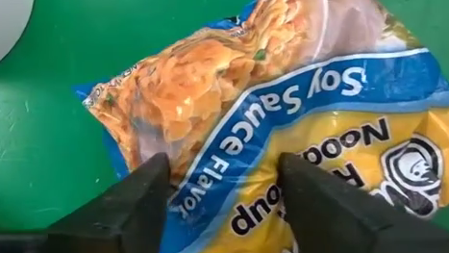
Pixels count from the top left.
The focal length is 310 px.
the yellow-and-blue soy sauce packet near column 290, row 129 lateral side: right
